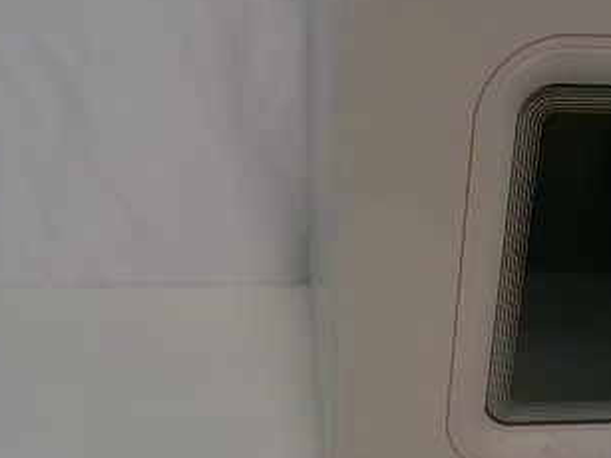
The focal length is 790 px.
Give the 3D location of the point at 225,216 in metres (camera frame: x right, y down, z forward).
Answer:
(-0.055, -0.009, 0.564)

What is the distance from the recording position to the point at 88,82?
52.4 cm

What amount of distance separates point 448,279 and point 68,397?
0.887 ft

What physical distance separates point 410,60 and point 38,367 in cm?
33.1

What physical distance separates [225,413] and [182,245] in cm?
17.0

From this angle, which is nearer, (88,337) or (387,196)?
(387,196)

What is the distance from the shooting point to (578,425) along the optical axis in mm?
279

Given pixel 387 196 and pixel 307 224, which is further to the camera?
pixel 307 224

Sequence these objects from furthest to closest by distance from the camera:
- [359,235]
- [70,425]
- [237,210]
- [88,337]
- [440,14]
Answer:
[237,210] > [88,337] > [70,425] > [359,235] > [440,14]

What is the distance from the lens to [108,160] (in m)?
0.544

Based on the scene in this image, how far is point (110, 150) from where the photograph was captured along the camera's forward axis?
0.541 metres

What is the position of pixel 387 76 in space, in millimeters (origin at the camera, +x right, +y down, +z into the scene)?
(24, -43, 227)

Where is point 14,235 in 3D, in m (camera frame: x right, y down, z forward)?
(-0.199, 0.005, 0.558)

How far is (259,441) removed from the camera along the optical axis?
40.9cm

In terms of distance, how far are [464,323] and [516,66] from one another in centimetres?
8.4

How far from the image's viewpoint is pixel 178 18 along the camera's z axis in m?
0.511

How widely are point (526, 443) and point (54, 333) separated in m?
0.328

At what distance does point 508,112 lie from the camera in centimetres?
23.3

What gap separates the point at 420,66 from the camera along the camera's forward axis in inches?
8.91

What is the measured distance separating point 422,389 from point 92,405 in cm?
23.5

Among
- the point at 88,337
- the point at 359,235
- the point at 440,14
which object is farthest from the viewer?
the point at 88,337

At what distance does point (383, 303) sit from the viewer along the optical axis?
253 mm

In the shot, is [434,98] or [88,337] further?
[88,337]
